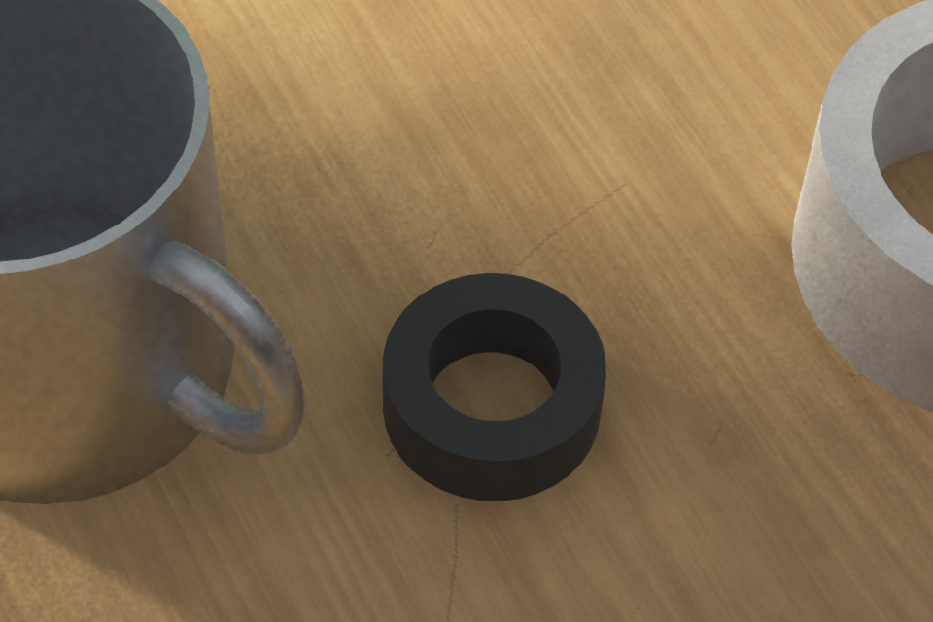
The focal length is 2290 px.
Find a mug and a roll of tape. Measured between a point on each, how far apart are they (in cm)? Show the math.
Mug: pixel (119, 293), depth: about 49.0 cm
Roll of tape: pixel (502, 328), depth: about 56.5 cm
Offset in the image plane: about 8.3 cm
Depth offset = 56.5 - 49.0 = 7.5 cm
Distance = sqrt(offset in the image plane^2 + depth offset^2) = sqrt(8.3^2 + 7.5^2) = 11.2 cm
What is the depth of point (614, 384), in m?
0.57
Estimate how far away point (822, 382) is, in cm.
57.2
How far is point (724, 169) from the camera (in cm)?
61.0
